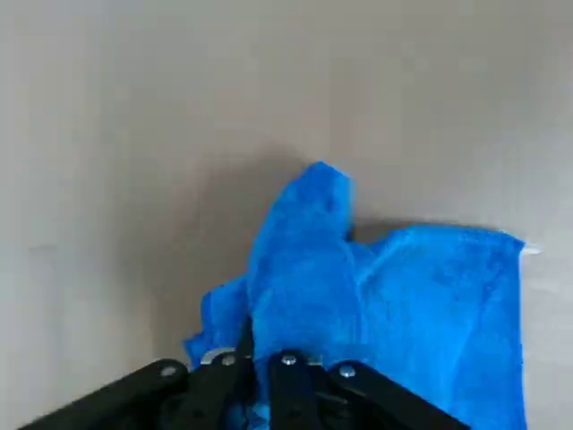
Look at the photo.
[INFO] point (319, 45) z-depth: 6.9 in
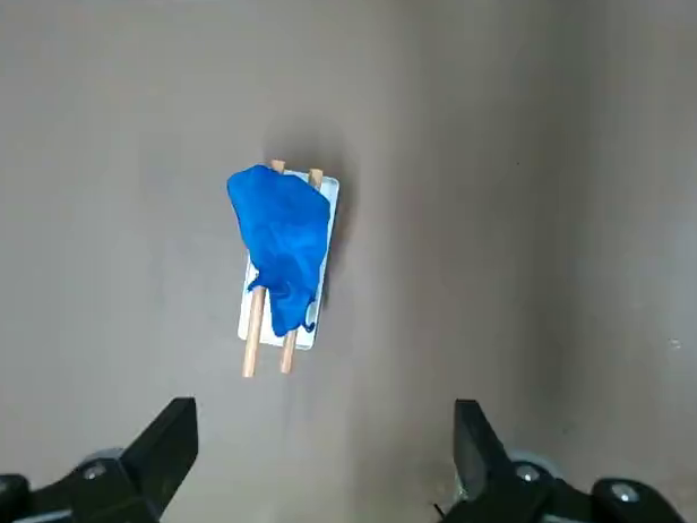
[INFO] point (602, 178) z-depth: 24.0 in
